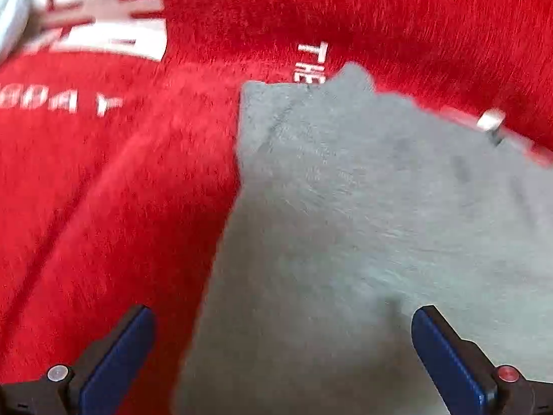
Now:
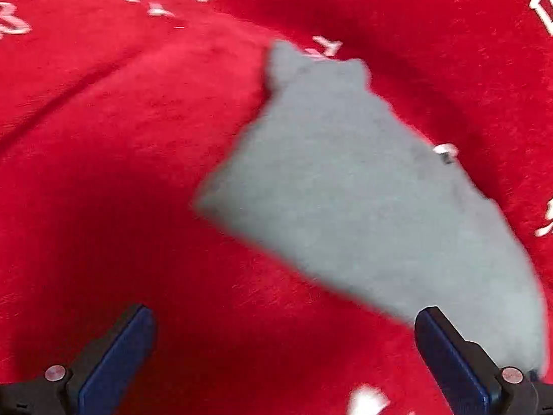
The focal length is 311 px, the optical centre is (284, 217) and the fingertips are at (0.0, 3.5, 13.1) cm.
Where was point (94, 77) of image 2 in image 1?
[58, 226]
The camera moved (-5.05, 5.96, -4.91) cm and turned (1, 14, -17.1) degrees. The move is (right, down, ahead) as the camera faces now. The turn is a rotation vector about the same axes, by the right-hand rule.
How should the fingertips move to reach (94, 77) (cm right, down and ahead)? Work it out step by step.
Match in image 1: (58, 226)
Lens distortion: too large to triangulate
Estimated depth ≈ 16.7 cm
Right of the camera ≈ -12.9 cm
Down from the camera ≈ -9.5 cm
From the fingertips = (right, down, depth) − fingertips = (-12.9, -9.5, 16.7) − (0.0, 3.5, 13.1) = (-12.9, -13.0, 3.6) cm
Would the fingertips close on that exact spot? no
